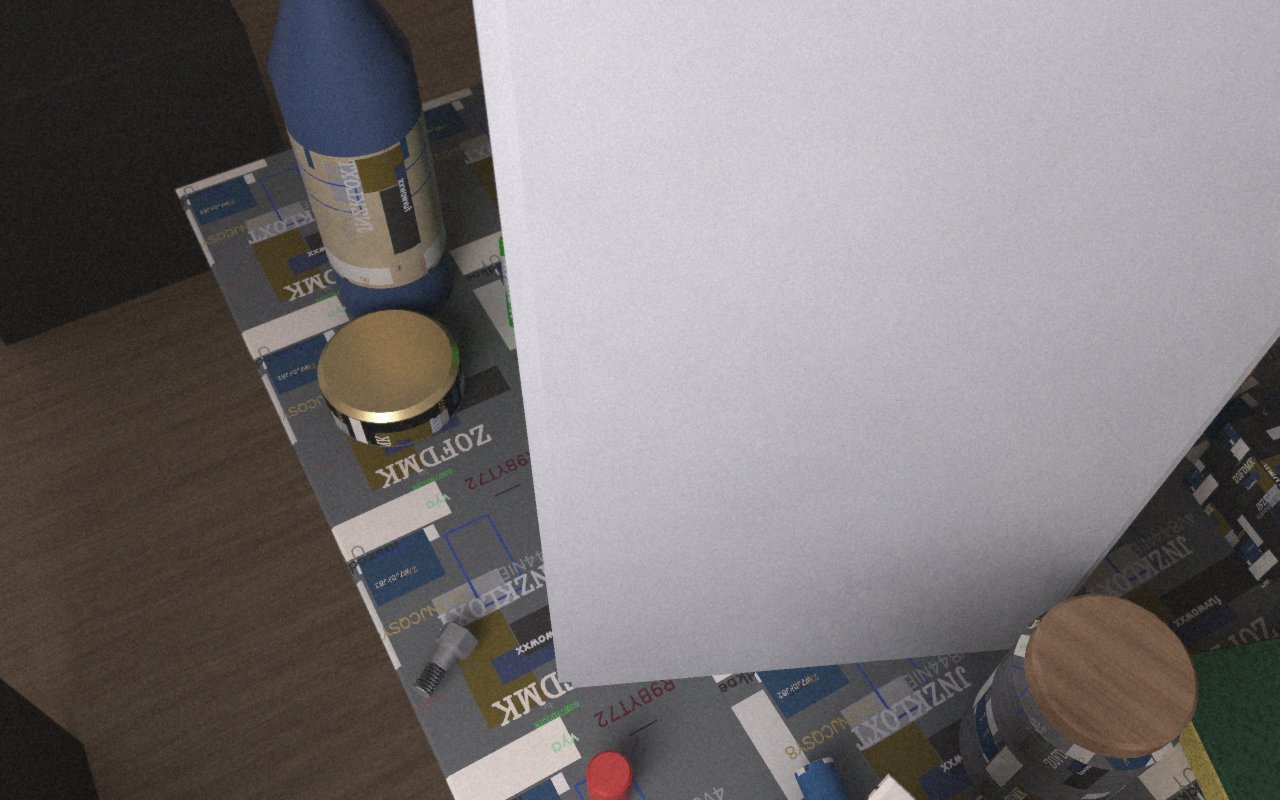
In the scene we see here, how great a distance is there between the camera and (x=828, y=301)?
346 millimetres

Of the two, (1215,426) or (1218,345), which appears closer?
(1218,345)

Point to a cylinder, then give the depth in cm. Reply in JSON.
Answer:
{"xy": [609, 776], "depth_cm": 54.4}

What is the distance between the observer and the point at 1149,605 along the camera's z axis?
0.63 m

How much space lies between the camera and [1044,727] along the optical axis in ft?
1.59

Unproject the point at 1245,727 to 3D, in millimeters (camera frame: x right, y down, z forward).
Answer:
(304, 164, 565)

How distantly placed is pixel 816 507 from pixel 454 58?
1.75 m

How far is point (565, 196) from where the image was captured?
0.30 meters

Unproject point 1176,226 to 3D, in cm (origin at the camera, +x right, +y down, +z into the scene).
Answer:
(15.9, -5.1, 33.3)

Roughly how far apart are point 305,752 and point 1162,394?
3.808ft

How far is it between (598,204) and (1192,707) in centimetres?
34.9

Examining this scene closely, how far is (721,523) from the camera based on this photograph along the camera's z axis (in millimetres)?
461

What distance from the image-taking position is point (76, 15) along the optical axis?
1466 millimetres

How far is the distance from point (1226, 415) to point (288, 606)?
1116 millimetres

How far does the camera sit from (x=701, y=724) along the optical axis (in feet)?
1.94

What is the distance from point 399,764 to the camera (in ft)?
4.32

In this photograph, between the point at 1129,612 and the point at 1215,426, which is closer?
the point at 1129,612

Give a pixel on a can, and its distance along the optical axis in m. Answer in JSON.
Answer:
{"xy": [391, 377], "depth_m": 0.669}

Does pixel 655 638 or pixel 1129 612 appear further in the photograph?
pixel 655 638
